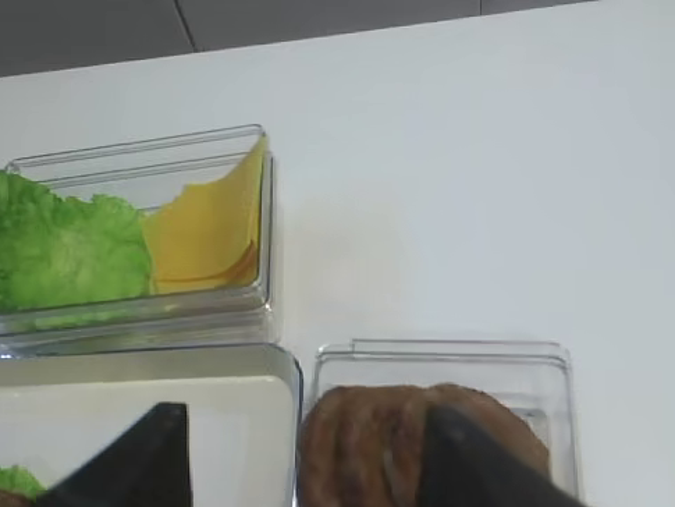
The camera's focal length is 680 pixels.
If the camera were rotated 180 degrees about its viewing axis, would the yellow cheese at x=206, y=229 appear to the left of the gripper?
No
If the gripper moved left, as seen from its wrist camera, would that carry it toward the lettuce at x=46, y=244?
Yes
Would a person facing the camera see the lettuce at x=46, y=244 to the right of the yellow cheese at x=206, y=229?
Yes
